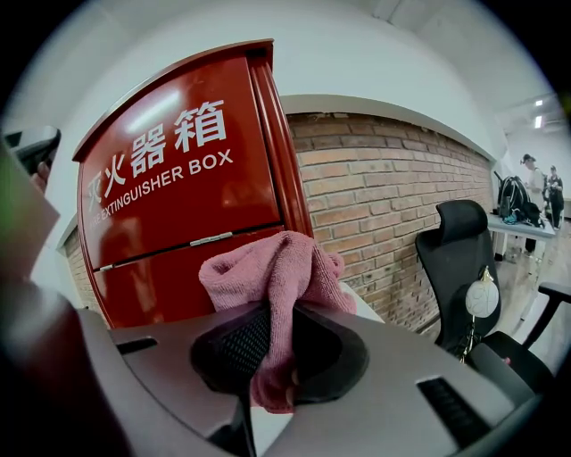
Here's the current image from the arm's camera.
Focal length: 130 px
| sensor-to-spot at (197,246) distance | 11.2 centimeters. |
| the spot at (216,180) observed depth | 9.4 centimeters. |
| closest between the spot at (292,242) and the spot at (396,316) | The spot at (292,242). |
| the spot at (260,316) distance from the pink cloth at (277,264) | 3.8 centimeters. |
